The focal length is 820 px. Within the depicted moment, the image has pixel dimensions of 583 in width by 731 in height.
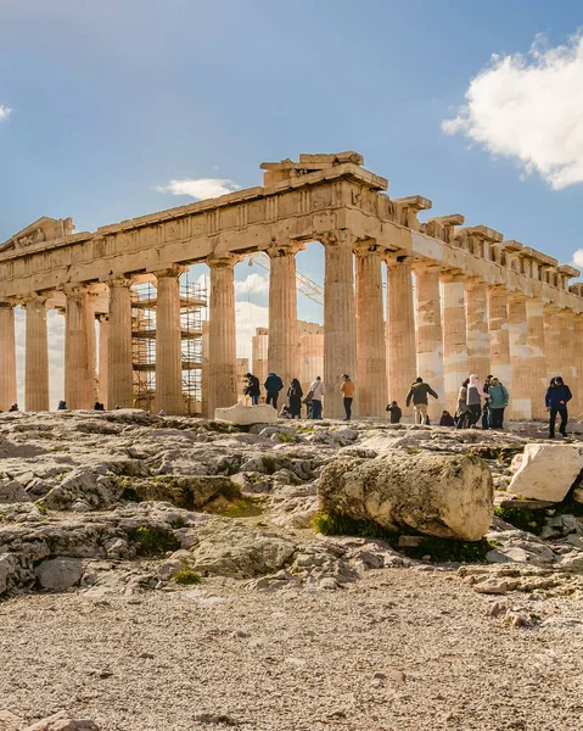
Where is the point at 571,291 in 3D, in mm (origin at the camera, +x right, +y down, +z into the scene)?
(14059, -3698, 41375)

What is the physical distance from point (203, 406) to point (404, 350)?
33.9ft

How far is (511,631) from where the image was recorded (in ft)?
21.3

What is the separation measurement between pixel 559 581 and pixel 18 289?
30.3m

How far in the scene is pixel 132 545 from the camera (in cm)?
904

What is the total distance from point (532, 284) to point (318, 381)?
15648mm

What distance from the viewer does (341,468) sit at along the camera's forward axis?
34.1 ft

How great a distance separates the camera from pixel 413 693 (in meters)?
5.15

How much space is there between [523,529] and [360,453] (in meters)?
2.41

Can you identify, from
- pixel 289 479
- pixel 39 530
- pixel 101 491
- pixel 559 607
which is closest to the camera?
pixel 559 607

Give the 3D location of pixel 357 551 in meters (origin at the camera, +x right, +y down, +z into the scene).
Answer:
(0.73, 2.07, 9.18)

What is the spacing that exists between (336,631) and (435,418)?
2268 centimetres

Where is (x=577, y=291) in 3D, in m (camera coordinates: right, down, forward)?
(14.46, -3.72, 41.66)

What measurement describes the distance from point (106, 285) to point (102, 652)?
27.9 meters

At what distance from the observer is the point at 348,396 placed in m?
23.6

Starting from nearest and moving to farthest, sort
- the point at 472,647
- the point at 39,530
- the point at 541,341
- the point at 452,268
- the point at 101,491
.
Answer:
the point at 472,647 < the point at 39,530 < the point at 101,491 < the point at 452,268 < the point at 541,341

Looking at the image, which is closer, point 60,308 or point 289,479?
point 289,479

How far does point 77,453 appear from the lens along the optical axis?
13625 millimetres

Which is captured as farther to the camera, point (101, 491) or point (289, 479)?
point (289, 479)

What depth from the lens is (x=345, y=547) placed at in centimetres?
933

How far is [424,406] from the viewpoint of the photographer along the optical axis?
75.8ft

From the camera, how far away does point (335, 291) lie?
25.0 metres
